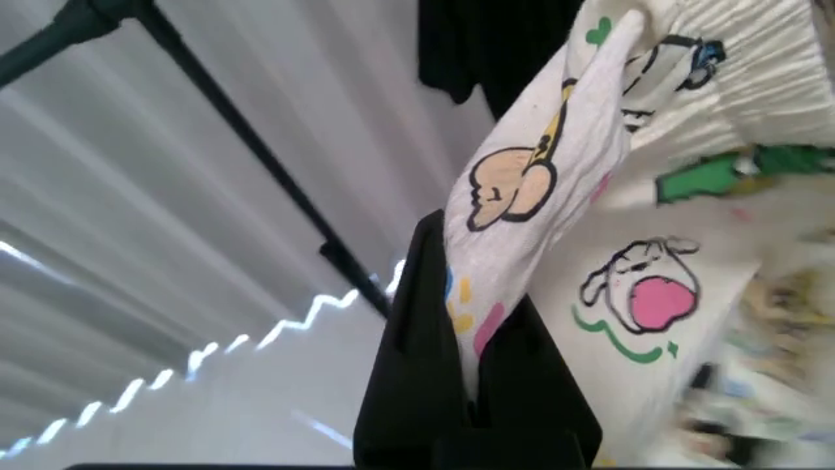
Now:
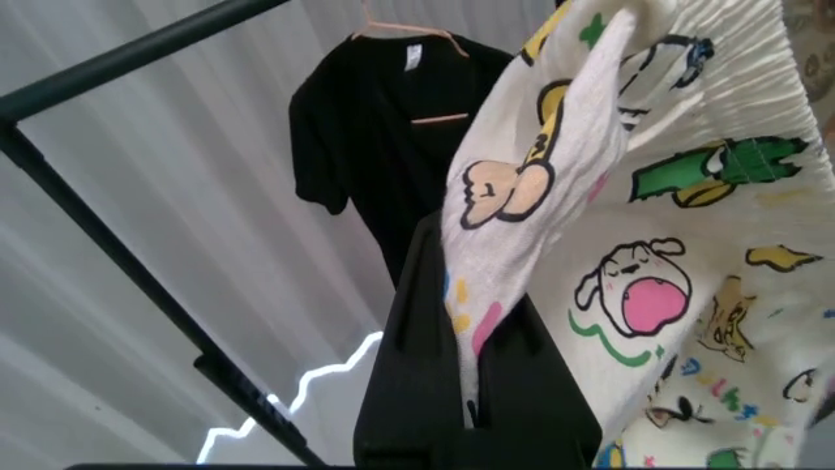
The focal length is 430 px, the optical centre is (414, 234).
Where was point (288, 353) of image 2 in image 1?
[387, 240]
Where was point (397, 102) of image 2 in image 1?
out of view
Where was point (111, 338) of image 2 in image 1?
[235, 211]
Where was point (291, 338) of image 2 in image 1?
[391, 225]
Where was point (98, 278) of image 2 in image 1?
[222, 156]
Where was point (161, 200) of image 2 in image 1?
[274, 80]
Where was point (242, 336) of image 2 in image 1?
[346, 219]
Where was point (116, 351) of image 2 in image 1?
[239, 223]
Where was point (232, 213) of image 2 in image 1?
[342, 96]
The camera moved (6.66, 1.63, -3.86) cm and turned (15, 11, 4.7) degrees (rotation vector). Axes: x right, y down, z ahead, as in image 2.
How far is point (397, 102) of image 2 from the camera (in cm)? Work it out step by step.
Match in image 1: out of view, so can't triangulate
Estimated depth ≈ 58.7 cm
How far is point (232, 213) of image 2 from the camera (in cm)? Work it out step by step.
Match in image 1: (342, 96)
Lens distortion: small
With the camera's turn undone = (342, 96) rotated by (-15, -11, -4.7) degrees = (252, 219)
Parallax in x = 252 − 232 = 20 px
Pixels from centre = 252 − 414 = -162 px
Depth = (focal length × move right − pixels from centre × move ahead) ÷ parallax = (430 × 6.66 − (-162) × (-3.86)) ÷ 20 = (2863.8 − 625.32) ÷ 20 = 2238.48 ÷ 20 = 111.9 cm
